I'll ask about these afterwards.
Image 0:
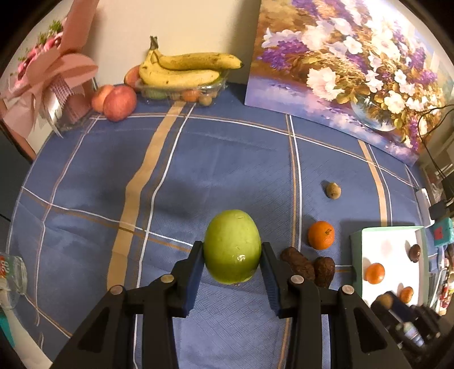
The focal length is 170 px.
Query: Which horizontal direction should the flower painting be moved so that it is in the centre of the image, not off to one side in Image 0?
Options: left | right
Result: left
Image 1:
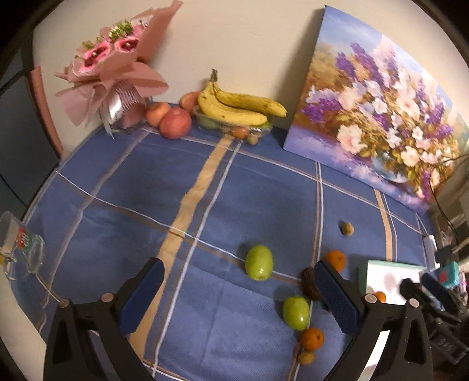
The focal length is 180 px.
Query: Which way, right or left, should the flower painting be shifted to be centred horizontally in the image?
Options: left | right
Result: left
